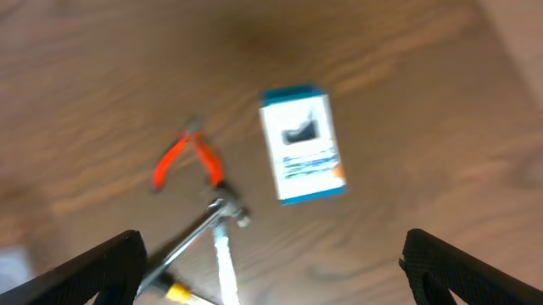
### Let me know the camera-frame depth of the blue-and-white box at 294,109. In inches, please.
The blue-and-white box at 294,109 sits about 13.5 inches away.

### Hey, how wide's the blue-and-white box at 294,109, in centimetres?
8.5 centimetres

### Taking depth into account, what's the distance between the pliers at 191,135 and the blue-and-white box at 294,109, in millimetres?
Roughly 135 millimetres.

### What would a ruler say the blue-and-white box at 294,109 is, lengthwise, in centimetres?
Roughly 14.9 centimetres at its longest.

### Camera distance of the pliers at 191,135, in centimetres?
Estimated at 35.1 centimetres.

